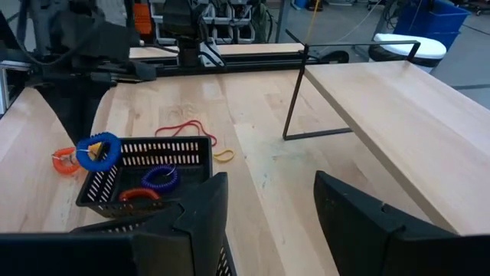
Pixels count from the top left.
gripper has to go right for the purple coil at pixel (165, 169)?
no

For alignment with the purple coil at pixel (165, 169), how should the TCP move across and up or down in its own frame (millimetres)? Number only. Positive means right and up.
-134, -121

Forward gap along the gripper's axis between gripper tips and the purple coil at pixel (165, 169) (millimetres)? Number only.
241

